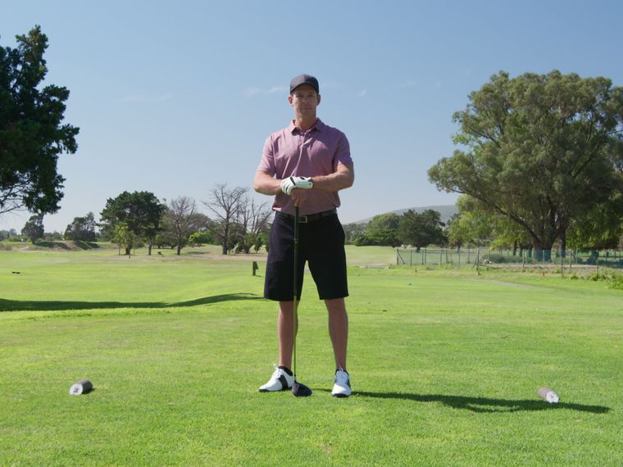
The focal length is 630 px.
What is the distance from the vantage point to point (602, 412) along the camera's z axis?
4167 millimetres

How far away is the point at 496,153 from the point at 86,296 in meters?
38.9

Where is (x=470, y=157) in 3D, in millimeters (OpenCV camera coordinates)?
(14526, -6942, 57663)

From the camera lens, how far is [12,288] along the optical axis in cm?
3571

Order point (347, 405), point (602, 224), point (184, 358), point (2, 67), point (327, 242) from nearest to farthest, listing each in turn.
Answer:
point (347, 405) < point (327, 242) < point (184, 358) < point (2, 67) < point (602, 224)

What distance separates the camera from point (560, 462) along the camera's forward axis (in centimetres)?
318

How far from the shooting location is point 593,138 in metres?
57.3

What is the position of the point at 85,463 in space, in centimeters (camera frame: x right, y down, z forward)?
(-112, 114, 313)

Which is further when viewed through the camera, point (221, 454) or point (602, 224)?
point (602, 224)

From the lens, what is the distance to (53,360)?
610cm

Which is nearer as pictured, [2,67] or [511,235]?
[2,67]

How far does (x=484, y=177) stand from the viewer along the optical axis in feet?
182

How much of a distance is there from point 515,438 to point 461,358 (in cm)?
286

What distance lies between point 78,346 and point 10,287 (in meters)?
32.4

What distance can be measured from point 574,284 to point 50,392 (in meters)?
35.9

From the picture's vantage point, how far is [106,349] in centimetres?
699

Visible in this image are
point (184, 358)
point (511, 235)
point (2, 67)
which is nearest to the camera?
point (184, 358)

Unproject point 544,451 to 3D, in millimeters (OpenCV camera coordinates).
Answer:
(1243, 1160, 3352)

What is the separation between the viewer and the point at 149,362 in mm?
5926

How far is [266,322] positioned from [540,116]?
52.2 metres

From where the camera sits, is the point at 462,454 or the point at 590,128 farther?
the point at 590,128

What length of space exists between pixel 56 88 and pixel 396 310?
17.4 meters

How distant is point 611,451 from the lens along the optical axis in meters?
3.37
